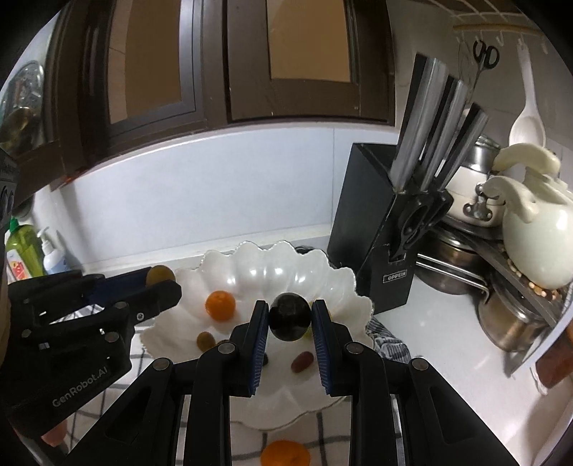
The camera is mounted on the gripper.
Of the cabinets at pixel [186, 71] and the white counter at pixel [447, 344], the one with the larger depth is the cabinets.
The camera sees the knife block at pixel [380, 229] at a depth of 9.0 inches.
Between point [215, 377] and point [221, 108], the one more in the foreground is point [215, 377].
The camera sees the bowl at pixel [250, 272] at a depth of 13.9 inches.
